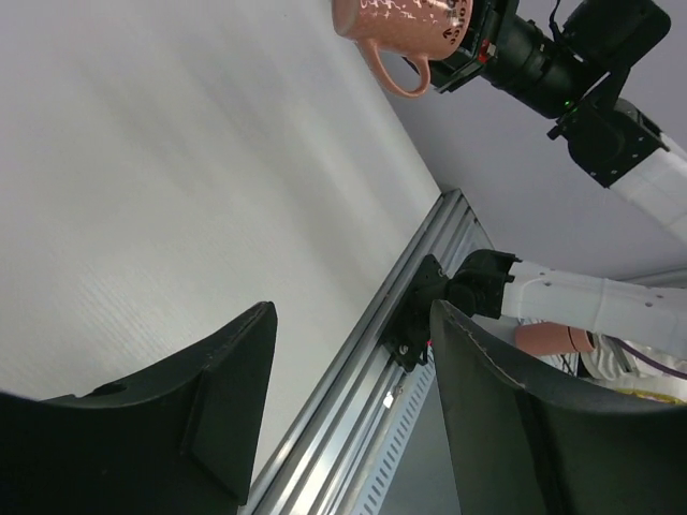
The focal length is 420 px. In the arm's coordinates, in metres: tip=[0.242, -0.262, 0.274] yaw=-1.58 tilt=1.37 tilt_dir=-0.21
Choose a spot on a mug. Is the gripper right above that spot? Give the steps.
Mug: pixel (423, 31)
Going straight down, the gripper lands at: (120, 380)
Error right in the picture ≈ 0.086 m
Error up in the picture ≈ 0.236 m
Picture right, in the arm's axes = (cos(yaw), sin(yaw)) = (cos(-1.58), sin(-1.58)) = (-0.009, -1.000)
Picture up, in the arm's axes = (-sin(yaw), cos(yaw)) = (1.000, -0.009)
Move = error right × picture right + error up × picture up = 0.086 × (-0.009, -1.000) + 0.236 × (1.000, -0.009) = (0.235, -0.088) m
Target = tip + move = (0.242, -0.262) + (0.235, -0.088) = (0.477, -0.350) m
Length of the move = √(0.235² + (-0.088)²) = 0.251 m
Lined up (within 0.02 m)? 0.251 ≥ 0.02, so no
